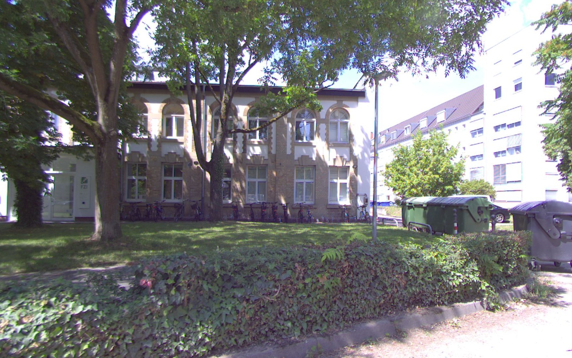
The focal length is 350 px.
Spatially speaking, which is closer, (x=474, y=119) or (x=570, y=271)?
(x=570, y=271)

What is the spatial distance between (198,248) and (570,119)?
12138 mm

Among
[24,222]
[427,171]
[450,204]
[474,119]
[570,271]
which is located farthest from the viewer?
[474,119]

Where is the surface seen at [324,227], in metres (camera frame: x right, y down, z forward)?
(1.39, 1.70, 12.63)

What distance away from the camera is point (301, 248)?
818cm

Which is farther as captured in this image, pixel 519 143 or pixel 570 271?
pixel 519 143

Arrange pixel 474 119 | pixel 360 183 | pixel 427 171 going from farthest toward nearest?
1. pixel 474 119
2. pixel 427 171
3. pixel 360 183

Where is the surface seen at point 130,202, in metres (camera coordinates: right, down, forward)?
(-9.03, 1.33, 20.51)

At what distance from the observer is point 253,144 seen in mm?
21134

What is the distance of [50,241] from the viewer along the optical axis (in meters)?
7.68

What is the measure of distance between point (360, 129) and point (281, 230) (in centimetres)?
1173

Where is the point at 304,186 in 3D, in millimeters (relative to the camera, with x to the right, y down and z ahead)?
(1121, 483, 21769)

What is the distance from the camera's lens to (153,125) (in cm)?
2087

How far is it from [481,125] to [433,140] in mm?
14371

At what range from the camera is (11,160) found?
35.1ft

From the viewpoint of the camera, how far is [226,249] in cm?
772

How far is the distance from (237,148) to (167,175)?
176 inches

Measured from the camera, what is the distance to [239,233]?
34.5 feet

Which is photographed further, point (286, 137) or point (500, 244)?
point (286, 137)

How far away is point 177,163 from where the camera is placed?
2148 cm

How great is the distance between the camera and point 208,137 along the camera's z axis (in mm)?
21026

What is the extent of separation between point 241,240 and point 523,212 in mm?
6504

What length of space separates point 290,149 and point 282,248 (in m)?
13.6
